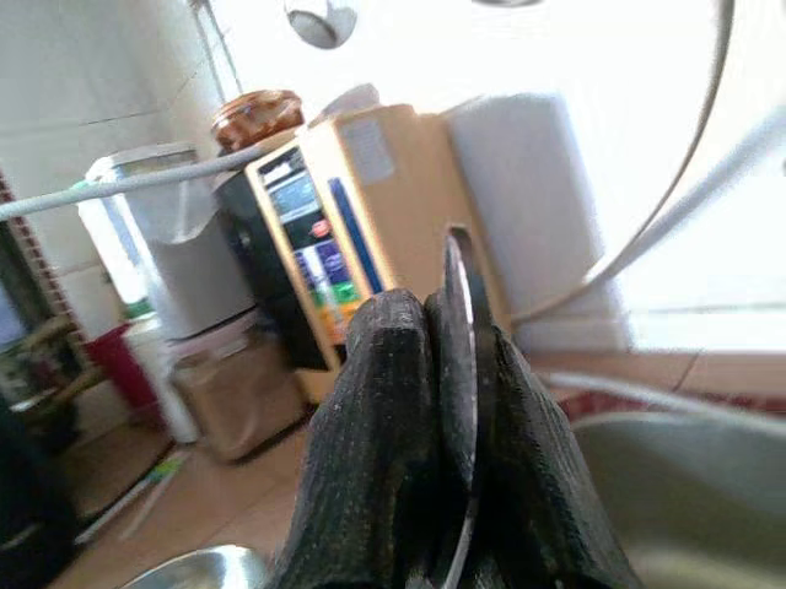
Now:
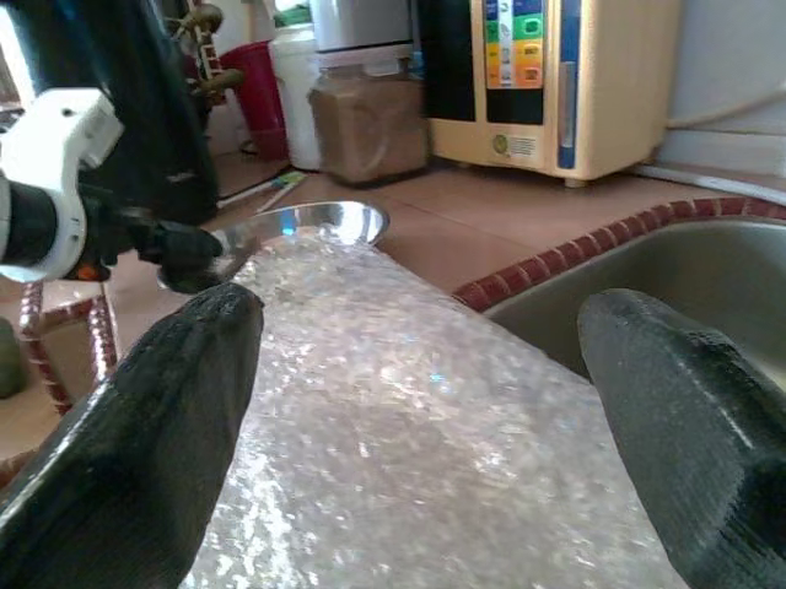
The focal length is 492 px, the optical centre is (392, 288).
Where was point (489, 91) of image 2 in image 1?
[333, 346]
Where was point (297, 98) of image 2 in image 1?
[160, 383]
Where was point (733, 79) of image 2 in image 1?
[544, 275]
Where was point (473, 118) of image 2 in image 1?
[329, 369]
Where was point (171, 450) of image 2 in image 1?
on the gripper
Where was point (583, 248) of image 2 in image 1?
hidden
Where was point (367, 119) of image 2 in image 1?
[227, 397]
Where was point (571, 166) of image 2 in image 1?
hidden
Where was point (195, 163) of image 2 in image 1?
[39, 509]
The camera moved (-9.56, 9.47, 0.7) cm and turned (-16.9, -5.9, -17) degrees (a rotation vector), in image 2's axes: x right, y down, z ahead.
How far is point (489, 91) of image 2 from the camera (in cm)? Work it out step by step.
In image 1: (333, 346)
Lens distortion: small
Corrected for the turn = (333, 346) rotated by (16.9, 5.9, 17) degrees = (390, 189)
Shift in x = 390 - 489 = -99 px
Pixels from centre = 390 - 392 = -2 px
Depth = (focal length * move right - pixels from centre * move ahead) / shift = (492 * (-9.56) - (-2) * 0.7) / (-99) = (-4703.52 - (-1.4)) / (-99) = -4702.12 / (-99) = 47.5 cm
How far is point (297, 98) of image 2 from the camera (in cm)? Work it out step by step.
In image 1: (160, 383)
Lens distortion: small
Corrected for the turn = (160, 383) rotated by (16.9, 5.9, 17) degrees = (222, 175)
Shift in y = 175 - 98 = 77 px
Pixels from centre = 175 - 288 = -113 px
Depth = (focal length * move down - pixels from centre * move ahead) / shift = (492 * 9.47 - (-113) * 0.7) / 77 = (4659.24 - (-79.1)) / 77 = 4738.34 / 77 = 61.5 cm
